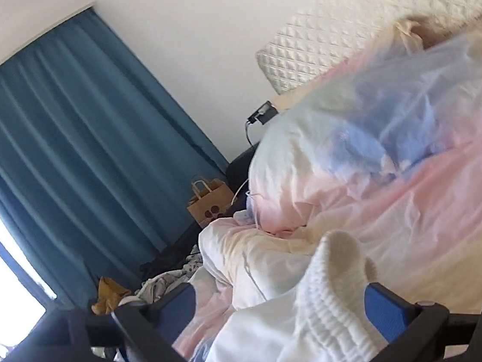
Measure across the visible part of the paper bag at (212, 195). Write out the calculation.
Real size ≈ 27.0 cm
Opposite edges: (189, 212), (227, 185)
Size in pixels = √((227 − 189)² + (212 − 185)²) = 47 px
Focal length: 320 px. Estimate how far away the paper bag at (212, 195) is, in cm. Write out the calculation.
Depth = focal length × real size / size in pixels = 320 × 27.0 / 47 = 183.8 cm
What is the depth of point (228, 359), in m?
0.37
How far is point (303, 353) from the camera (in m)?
0.26
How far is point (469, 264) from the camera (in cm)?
30.2
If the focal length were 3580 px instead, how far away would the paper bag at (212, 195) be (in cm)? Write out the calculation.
Depth = focal length × real size / size in pixels = 3580 × 27.0 / 47 = 2056.6 cm
